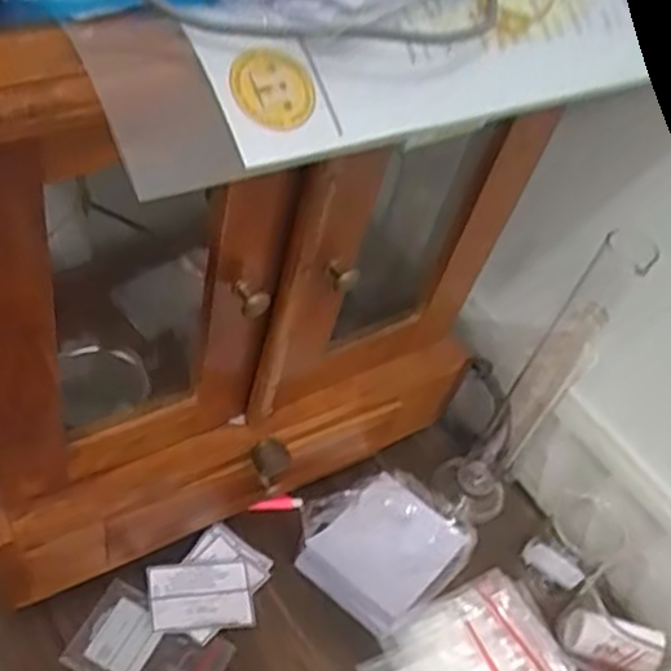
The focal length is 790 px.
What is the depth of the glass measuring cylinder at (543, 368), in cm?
55.8
